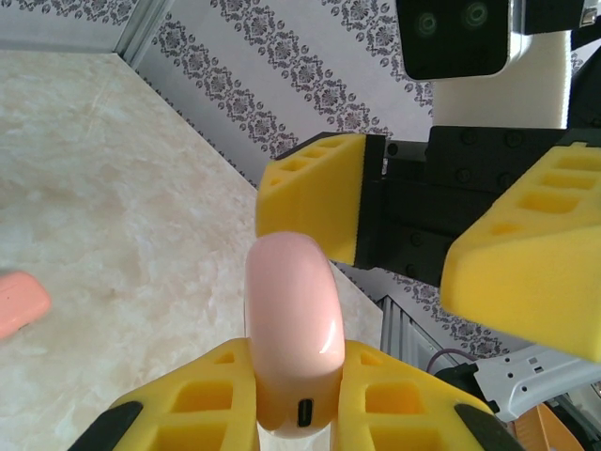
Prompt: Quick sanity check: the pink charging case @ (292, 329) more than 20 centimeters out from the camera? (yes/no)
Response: No

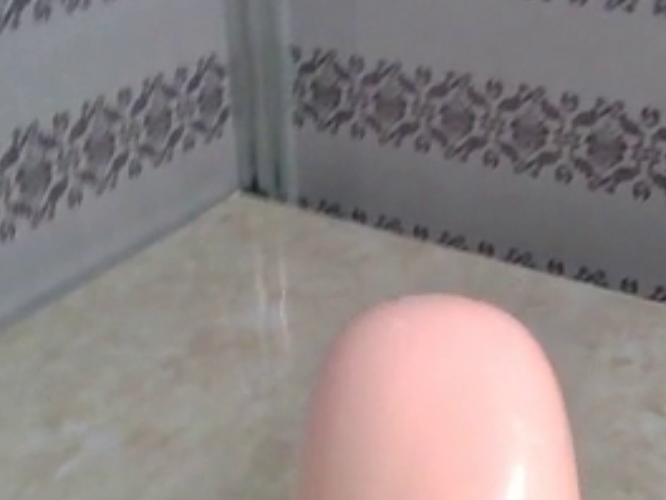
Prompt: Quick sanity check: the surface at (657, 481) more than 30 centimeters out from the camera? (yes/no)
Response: Yes

